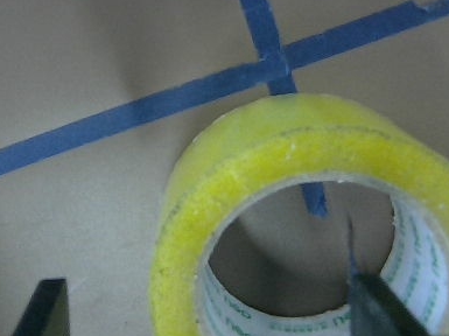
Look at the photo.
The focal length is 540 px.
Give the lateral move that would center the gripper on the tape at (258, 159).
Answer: Right 0.6 inches.
